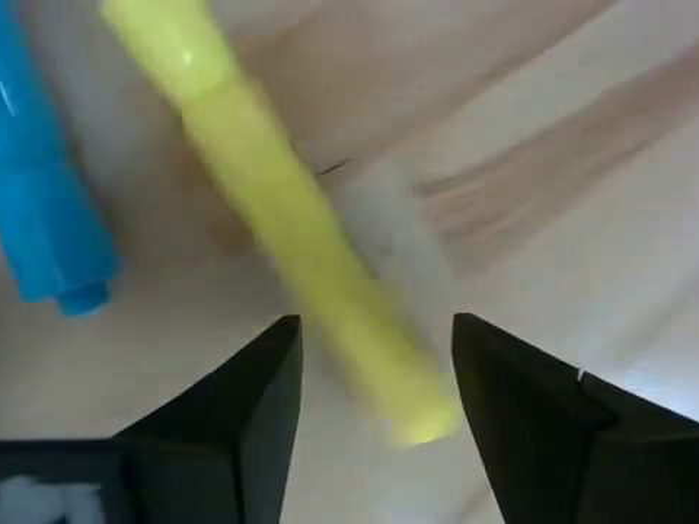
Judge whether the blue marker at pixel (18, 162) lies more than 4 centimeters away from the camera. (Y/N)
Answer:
Y
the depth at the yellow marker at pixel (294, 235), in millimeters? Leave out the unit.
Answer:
105
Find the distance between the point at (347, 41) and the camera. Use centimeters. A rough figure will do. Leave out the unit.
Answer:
11
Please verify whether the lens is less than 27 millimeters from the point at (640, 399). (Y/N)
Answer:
N
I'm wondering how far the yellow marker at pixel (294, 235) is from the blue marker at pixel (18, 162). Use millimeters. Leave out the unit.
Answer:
52
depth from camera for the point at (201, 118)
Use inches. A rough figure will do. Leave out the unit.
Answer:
4
